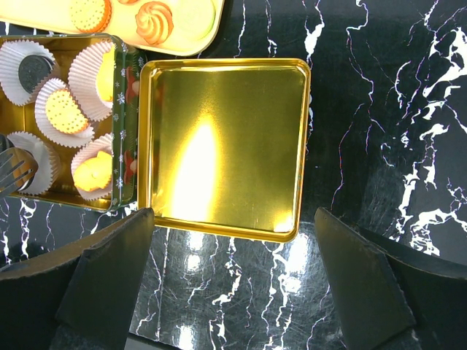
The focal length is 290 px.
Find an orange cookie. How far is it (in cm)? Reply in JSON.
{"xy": [155, 23], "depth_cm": 28.5}
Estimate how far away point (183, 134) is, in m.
0.306
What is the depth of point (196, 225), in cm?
31.0
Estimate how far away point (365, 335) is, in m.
0.092
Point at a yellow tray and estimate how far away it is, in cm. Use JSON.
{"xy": [222, 133], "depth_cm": 29.5}
